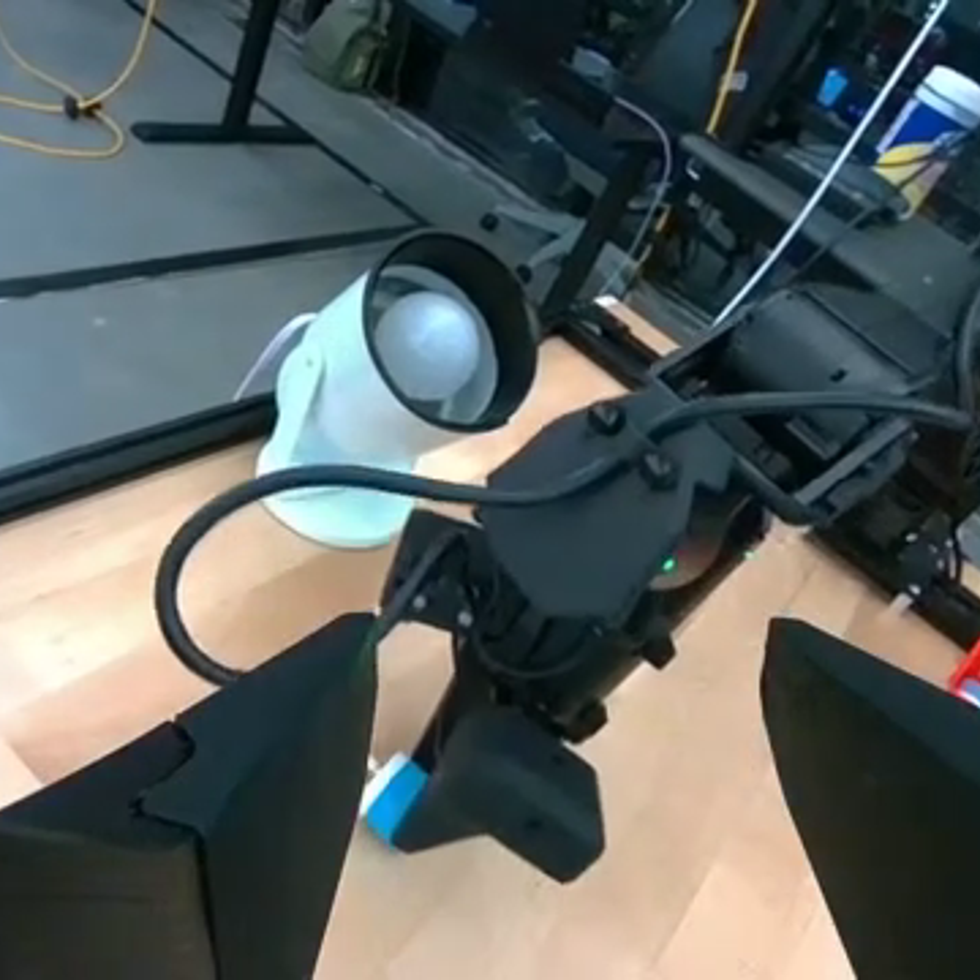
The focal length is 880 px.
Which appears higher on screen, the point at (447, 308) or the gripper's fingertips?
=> The point at (447, 308).
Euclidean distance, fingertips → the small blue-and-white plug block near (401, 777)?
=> 320 mm.
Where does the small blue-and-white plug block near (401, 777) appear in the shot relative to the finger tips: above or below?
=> Below.
